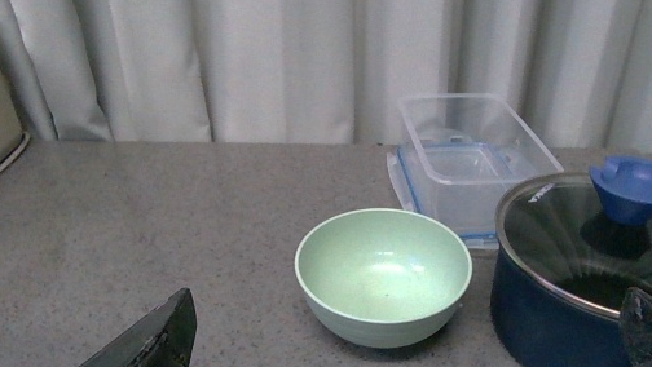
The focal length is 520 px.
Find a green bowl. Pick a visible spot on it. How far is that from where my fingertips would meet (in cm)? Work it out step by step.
Where the fingertips would meet: pixel (396, 301), depth ≈ 10.0 cm
Green bowl: pixel (383, 275), depth ≈ 45.5 cm
Forward = object depth - fingertip depth = 45.5 - 10.0 = 35.5 cm
Right of the fingertips ≈ 1.6 cm
Down from the fingertips ≈ 5.7 cm
Distance = √(forward² + right² + down²) = √(35.5² + 1.6² + 5.7²) = 36.0 cm
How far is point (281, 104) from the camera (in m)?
0.69
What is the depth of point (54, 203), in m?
0.58
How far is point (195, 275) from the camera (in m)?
0.47
